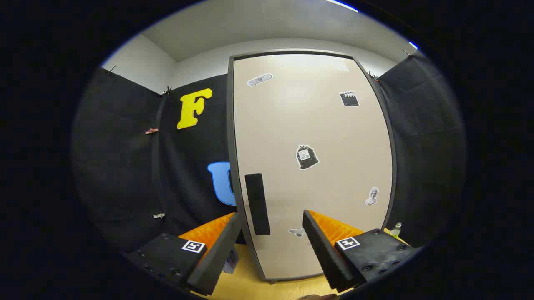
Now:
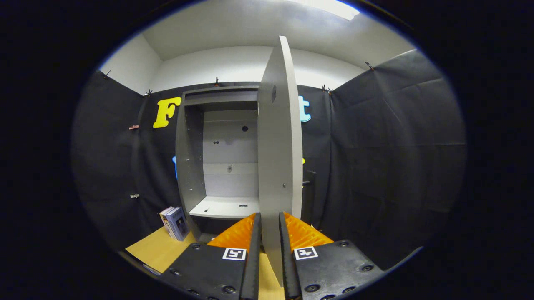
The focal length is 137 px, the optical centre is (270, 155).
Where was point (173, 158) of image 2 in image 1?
[210, 166]
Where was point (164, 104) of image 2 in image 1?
[189, 99]
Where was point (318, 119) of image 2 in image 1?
hidden
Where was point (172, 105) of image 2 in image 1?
[201, 98]
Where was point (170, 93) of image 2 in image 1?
[196, 86]
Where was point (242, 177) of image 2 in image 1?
hidden
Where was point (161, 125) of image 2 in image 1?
[187, 124]
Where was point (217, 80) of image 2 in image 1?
hidden
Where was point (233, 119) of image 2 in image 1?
hidden
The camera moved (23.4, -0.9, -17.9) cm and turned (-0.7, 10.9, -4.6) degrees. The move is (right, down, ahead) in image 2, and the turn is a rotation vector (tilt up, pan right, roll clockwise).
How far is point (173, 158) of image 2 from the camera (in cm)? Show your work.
Same point in image 1: (210, 166)
Lens distortion: too large to triangulate
Depth by eye ≈ 82.7 cm
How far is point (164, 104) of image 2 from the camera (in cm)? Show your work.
Same point in image 1: (189, 99)
Lens distortion: too large to triangulate
Depth by eye ≈ 79.5 cm
